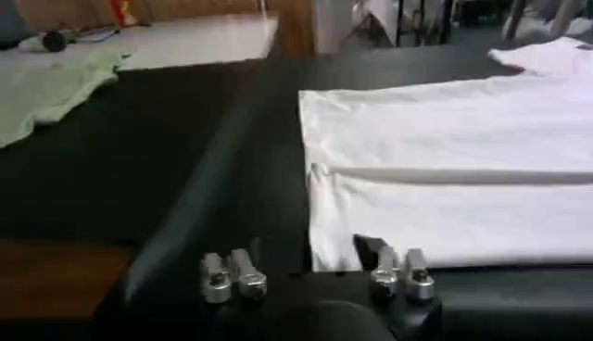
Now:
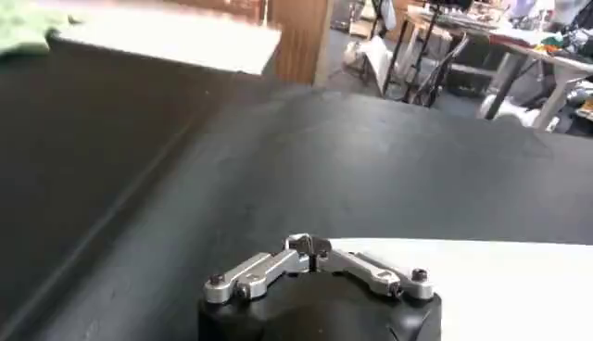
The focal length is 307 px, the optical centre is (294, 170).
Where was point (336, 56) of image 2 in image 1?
[343, 23]
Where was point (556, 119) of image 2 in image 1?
[592, 20]
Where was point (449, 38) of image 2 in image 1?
out of view
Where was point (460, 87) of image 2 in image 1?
[479, 17]
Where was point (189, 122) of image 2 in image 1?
[222, 100]
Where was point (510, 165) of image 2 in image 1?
[459, 74]
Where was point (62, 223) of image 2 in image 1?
[173, 161]
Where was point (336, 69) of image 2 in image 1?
[346, 34]
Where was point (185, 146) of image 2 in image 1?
[224, 114]
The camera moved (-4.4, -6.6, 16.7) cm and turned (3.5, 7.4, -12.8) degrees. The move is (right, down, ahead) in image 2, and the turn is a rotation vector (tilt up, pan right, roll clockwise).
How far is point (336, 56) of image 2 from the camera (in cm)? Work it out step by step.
Match in image 1: (343, 23)
Lens distortion: small
Without the rotation = (343, 23) rotated by (-3.5, -7.4, 12.8) degrees = (330, 57)
Disparity in x = 330 - 336 = -6 px, too small to triangulate
Depth by eye ≈ 416.5 cm
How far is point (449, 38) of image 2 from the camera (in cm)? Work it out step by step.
Match in image 1: out of view, so can't triangulate
Depth by eye ≈ 199.6 cm
